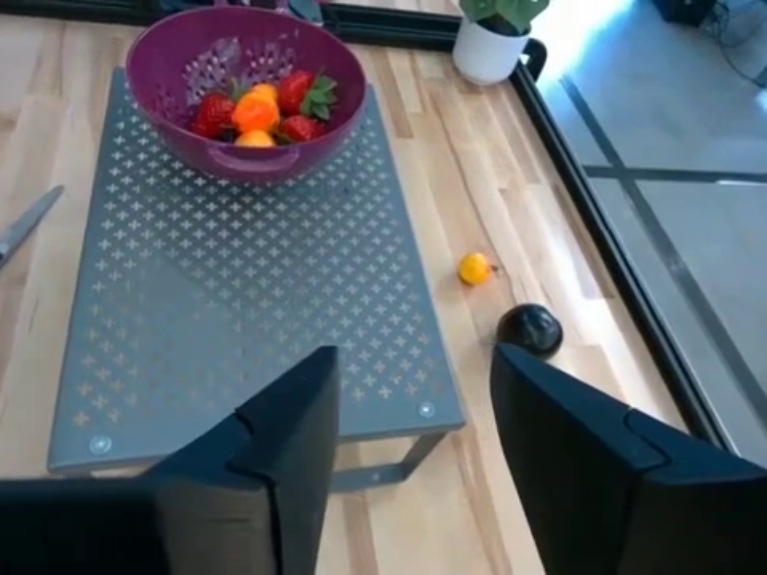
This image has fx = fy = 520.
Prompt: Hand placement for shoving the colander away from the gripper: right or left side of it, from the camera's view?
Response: right

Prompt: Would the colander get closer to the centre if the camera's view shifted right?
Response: no

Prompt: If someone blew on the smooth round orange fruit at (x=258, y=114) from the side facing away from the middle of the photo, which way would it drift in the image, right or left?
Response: right

